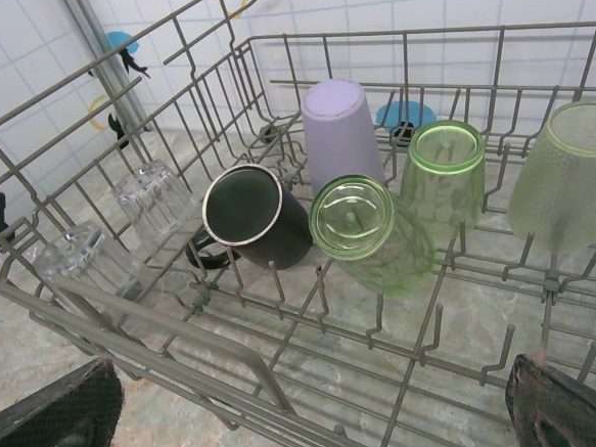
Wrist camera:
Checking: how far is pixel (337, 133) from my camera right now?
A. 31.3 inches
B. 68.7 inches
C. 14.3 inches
C. 14.3 inches

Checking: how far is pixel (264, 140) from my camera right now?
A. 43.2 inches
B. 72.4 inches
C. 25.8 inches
C. 25.8 inches

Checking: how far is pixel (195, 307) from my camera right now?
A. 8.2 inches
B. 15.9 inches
B. 15.9 inches

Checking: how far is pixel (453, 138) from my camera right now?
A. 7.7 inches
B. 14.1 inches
B. 14.1 inches

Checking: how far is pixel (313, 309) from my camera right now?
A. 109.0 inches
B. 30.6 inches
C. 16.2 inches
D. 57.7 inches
C. 16.2 inches

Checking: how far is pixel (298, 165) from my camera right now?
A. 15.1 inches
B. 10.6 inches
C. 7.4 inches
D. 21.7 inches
D. 21.7 inches

